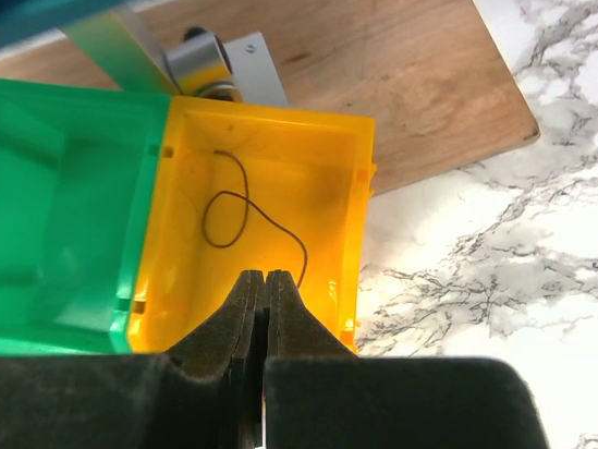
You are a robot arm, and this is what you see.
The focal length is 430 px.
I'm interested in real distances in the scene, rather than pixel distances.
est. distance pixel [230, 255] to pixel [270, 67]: 0.16 m.
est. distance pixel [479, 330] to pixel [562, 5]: 0.28 m.
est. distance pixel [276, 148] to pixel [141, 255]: 0.11 m.
